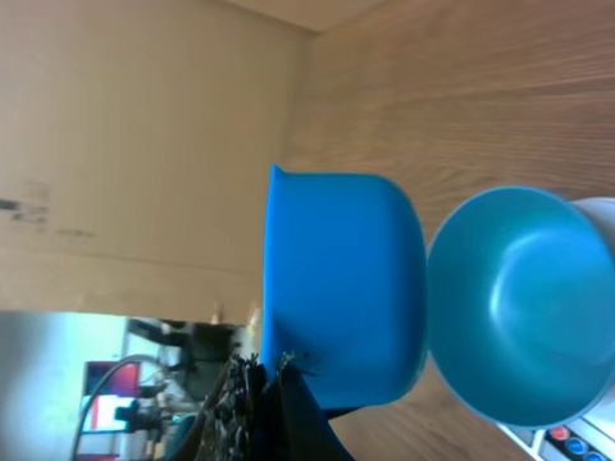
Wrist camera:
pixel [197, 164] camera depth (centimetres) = 94.8
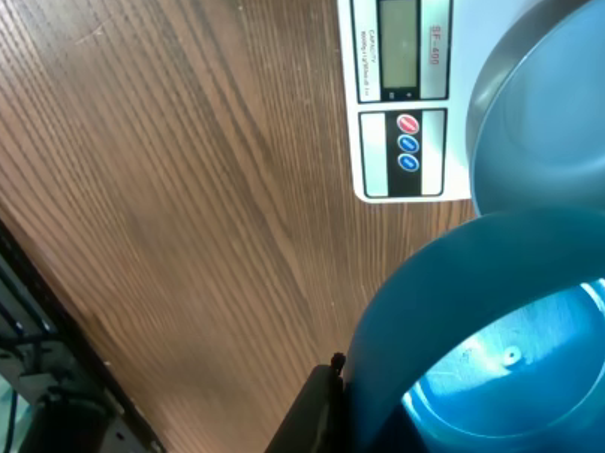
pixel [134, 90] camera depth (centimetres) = 31.3
